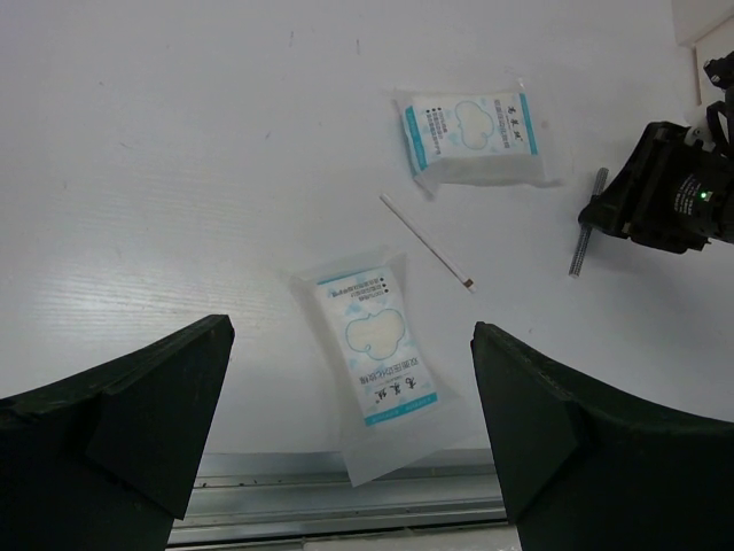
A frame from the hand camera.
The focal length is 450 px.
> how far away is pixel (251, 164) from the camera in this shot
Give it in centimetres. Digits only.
39.1
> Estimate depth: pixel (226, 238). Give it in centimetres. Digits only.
37.6
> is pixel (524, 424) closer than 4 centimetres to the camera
No.
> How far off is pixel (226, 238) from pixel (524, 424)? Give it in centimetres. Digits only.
32.1
